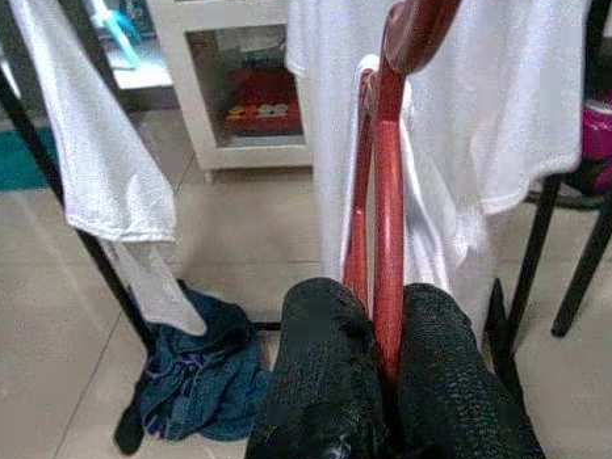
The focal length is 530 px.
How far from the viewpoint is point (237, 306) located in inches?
41.25

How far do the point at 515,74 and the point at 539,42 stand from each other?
0.115 feet

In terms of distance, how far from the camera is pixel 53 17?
47.3 cm

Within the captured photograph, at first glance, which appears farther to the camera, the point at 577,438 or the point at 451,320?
the point at 577,438

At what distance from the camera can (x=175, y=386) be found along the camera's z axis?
36.69 inches

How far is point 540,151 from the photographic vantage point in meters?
0.482

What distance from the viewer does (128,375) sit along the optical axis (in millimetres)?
1031

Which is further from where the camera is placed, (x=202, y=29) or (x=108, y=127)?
(x=202, y=29)

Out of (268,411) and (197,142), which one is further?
(197,142)

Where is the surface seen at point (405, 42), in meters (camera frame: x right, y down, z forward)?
(0.015, -0.028, 0.079)

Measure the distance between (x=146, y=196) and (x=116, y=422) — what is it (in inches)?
23.10

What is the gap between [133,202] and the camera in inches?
21.56

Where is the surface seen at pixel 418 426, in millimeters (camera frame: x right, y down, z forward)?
(13, 23, 61)

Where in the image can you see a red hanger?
[389,139]

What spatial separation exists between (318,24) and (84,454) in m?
0.801

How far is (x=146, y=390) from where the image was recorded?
3.079 feet

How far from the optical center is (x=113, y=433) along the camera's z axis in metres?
0.936

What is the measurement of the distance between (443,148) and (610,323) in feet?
2.116
